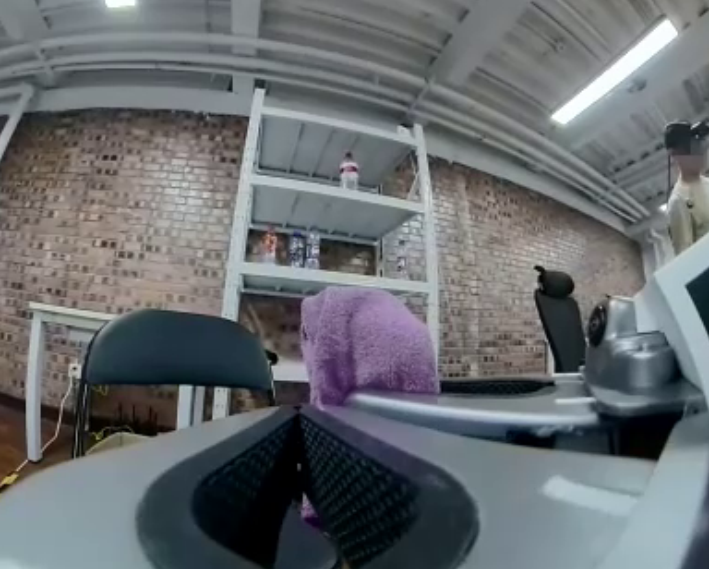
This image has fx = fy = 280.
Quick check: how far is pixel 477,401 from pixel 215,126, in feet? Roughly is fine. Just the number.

8

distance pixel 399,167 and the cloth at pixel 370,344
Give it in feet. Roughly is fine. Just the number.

8

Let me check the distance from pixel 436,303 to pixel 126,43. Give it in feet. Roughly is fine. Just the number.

9

